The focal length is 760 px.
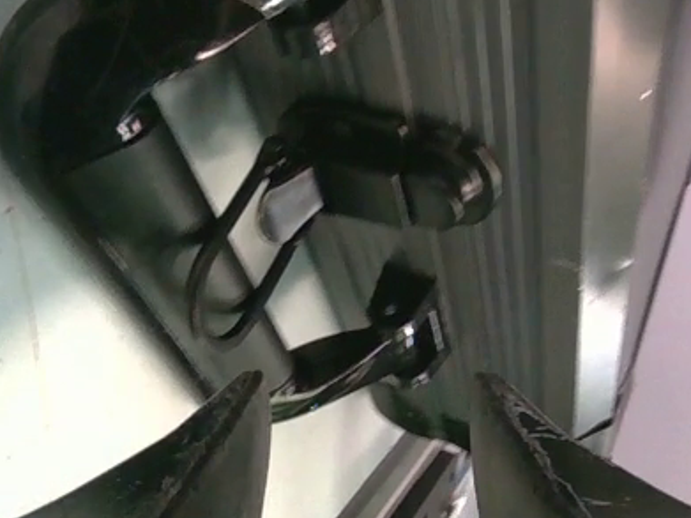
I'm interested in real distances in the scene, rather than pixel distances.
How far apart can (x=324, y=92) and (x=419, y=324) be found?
7.4 cm

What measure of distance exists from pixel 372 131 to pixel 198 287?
4.9 cm

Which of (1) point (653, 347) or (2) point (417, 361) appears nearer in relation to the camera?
(2) point (417, 361)

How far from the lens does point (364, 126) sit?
16.5cm

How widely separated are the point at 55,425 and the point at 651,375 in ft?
1.72

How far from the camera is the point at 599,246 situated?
0.17 metres

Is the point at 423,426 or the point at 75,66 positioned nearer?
the point at 75,66

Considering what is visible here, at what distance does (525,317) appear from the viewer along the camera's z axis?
203 mm

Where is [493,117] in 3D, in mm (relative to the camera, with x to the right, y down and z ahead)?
(30, -28, 152)

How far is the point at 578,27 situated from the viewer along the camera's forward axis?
0.419 feet

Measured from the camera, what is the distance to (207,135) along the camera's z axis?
18.5 cm

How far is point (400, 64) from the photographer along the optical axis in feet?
0.50

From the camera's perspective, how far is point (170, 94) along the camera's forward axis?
170mm

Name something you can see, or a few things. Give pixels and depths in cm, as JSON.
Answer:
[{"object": "chrome latch", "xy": [375, 350], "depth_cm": 21.0}, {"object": "curved black carry handle", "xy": [98, 137], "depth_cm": 12.8}]

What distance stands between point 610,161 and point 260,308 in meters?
0.08

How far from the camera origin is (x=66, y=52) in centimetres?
11.9

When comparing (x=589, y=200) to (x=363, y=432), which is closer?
(x=589, y=200)

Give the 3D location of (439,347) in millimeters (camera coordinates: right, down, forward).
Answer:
(28, 27, 225)
